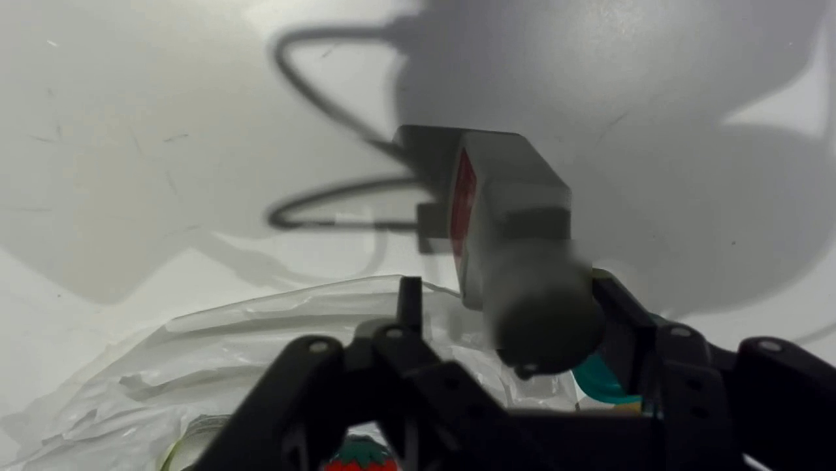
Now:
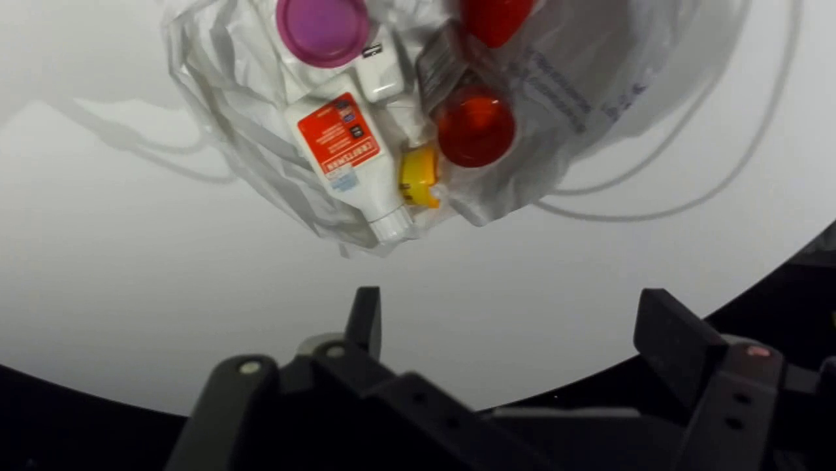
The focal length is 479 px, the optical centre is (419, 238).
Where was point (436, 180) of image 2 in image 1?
out of view
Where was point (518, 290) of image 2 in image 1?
out of view
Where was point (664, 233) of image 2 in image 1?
out of view
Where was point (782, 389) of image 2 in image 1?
on the gripper
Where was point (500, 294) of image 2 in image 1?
out of view
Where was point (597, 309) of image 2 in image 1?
out of view
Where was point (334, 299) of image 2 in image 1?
out of view
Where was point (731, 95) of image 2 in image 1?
out of view
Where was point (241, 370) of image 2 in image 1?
on the gripper
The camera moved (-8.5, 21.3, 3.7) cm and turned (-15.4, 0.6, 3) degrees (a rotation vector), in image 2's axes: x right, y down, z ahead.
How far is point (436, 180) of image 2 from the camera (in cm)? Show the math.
Same point in image 1: out of view, so can't triangulate
Depth ≈ 35.0 cm
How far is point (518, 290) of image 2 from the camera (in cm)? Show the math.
Same point in image 1: out of view, so can't triangulate
Depth ≈ 54.3 cm
